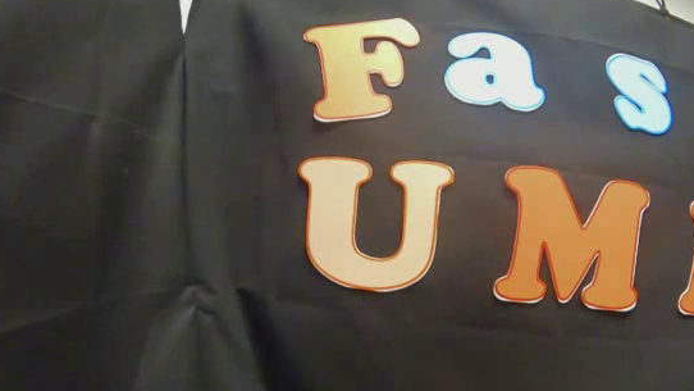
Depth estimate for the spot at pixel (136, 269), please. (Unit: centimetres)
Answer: 68.3 cm
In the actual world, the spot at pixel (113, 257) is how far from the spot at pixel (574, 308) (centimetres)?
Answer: 91.1 cm
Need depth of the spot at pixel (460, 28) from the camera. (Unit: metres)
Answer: 0.908 m
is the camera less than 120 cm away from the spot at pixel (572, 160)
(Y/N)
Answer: Y
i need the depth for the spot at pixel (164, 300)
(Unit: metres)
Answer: 0.766 m
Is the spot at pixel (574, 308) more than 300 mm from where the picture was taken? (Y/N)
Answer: Y
